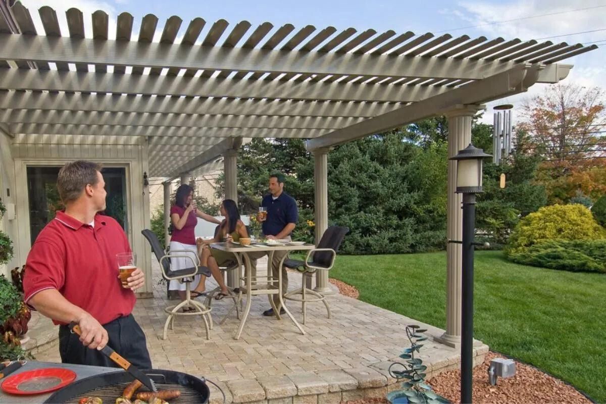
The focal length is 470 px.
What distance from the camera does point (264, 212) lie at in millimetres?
5391

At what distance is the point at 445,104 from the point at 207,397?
3.32 meters

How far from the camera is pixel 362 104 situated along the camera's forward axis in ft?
18.2

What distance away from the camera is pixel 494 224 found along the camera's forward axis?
14.4 meters

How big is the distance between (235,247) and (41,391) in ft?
10.6

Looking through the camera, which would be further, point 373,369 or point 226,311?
point 226,311

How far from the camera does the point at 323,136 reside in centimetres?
665

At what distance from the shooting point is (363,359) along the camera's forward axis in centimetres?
377

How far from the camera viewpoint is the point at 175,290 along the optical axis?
6355mm

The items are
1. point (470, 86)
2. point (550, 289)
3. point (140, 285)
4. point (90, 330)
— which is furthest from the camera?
point (550, 289)

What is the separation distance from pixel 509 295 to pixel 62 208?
258 inches

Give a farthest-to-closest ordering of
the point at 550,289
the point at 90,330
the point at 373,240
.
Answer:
the point at 373,240
the point at 550,289
the point at 90,330

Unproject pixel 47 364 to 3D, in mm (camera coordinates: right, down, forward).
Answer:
(-951, 605, 1741)

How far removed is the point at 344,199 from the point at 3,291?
38.0ft

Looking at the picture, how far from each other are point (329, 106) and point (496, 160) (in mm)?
2184

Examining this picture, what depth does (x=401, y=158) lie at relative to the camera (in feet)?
48.9

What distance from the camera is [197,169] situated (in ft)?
38.1

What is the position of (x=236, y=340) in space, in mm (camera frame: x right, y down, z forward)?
(-631, 1312, 4441)

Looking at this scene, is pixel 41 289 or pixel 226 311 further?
pixel 226 311

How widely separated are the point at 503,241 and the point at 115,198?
40.3 feet

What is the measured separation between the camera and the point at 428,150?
48.8ft

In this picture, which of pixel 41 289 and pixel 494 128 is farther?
pixel 494 128

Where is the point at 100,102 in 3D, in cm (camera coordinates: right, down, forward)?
(-205, -101, 474)
